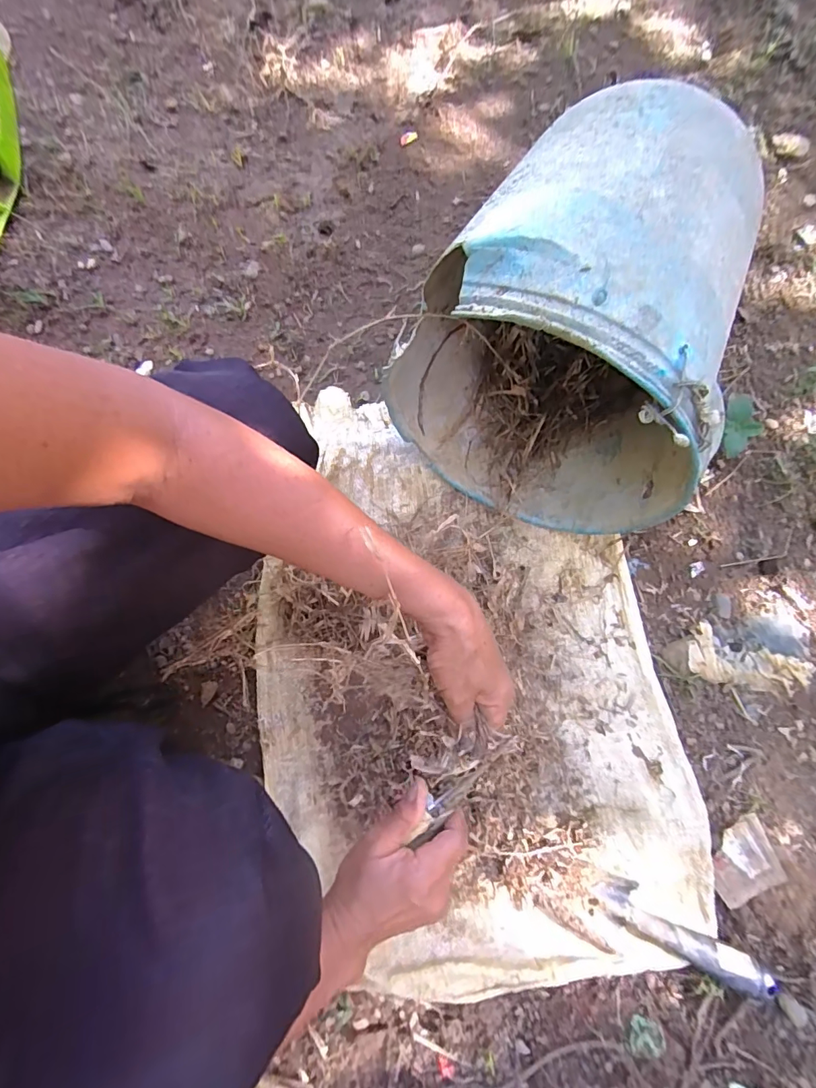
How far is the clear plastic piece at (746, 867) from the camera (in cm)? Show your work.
Opposite edges: (726, 828), (759, 895)
Actual size ≈ 7.8 cm
Size in the image = √((759 − 726)² + (895 − 828)²) = 75 px
Focal length ≈ 450 px
Depth = focal length × actual size / size in the image = 450 × 7.8 / 75 = 46.8 cm
